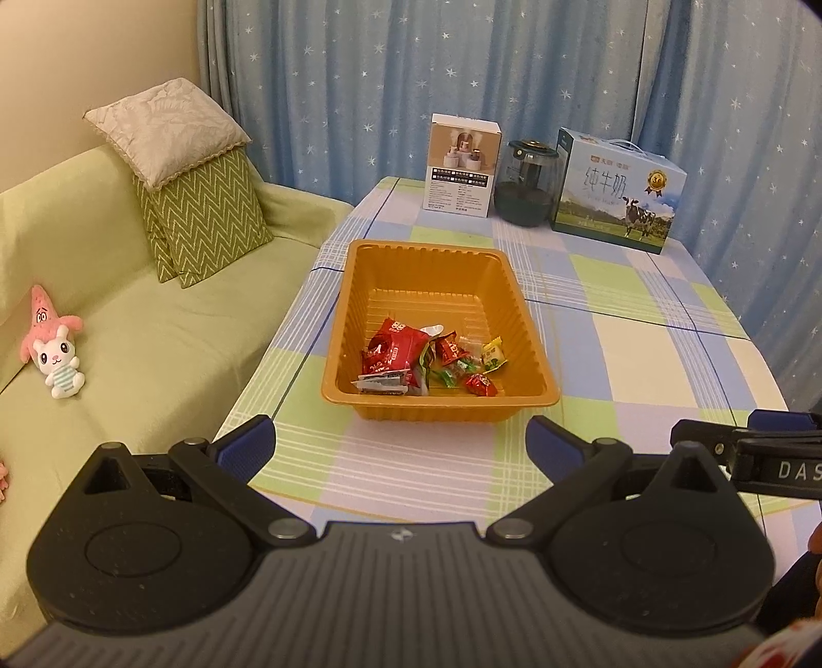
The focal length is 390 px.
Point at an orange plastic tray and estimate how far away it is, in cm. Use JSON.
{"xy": [442, 257], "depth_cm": 51.2}
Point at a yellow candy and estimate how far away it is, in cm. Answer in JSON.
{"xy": [493, 355], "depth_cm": 42.3}
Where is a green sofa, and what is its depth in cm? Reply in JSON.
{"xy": [129, 350], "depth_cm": 83.1}
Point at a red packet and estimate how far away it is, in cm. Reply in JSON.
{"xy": [388, 352], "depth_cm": 38.2}
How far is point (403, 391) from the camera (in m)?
0.318
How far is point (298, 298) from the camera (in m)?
0.511
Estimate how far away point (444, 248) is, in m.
0.511
